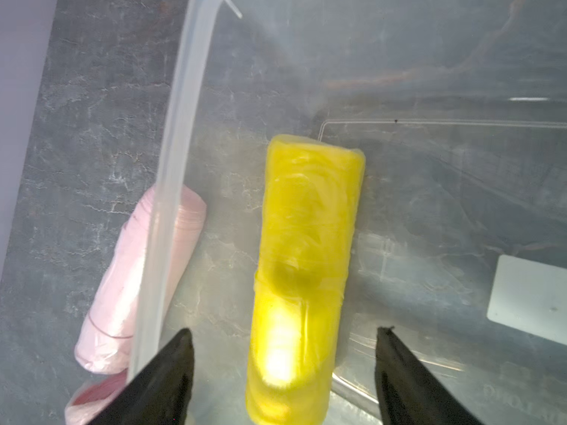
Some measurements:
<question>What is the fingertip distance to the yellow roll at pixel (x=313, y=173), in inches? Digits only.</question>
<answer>2.6</answer>
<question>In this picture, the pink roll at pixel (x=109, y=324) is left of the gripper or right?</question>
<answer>left</answer>
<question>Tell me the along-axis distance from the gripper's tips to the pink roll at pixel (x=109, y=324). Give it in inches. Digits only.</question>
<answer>2.3</answer>
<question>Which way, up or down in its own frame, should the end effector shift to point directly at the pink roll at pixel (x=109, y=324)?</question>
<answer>down</answer>
